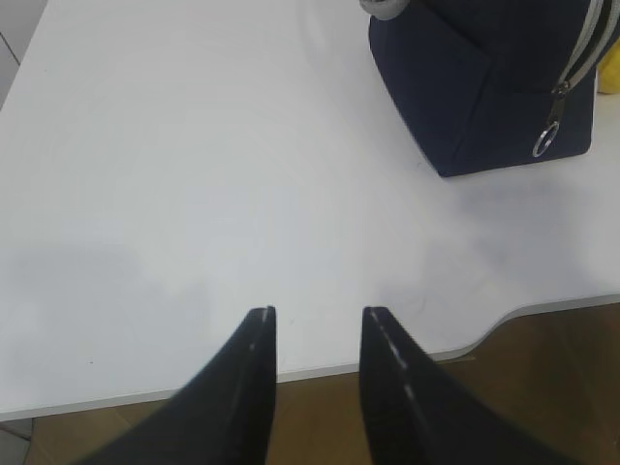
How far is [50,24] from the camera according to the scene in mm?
610

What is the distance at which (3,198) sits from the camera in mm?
437

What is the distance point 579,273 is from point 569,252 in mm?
19

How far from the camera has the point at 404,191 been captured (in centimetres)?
42.6

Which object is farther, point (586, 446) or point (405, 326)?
point (586, 446)

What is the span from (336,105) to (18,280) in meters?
0.330

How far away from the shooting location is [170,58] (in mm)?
558

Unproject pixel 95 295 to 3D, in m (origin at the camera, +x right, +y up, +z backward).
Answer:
(-0.167, -0.062, -0.374)

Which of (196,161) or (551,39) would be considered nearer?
(551,39)

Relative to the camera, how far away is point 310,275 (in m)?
0.378

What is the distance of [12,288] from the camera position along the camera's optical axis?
38.1 cm

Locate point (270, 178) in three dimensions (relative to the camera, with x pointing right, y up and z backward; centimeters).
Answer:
(-3.6, 3.5, -44.0)

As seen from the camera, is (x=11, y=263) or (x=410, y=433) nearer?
(x=410, y=433)

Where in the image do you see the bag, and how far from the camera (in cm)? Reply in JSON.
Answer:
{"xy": [484, 87], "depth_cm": 34.2}

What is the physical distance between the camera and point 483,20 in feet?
1.043

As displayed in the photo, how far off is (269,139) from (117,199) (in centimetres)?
15.2

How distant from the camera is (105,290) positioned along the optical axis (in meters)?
0.377

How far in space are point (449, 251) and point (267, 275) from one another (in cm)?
14.8
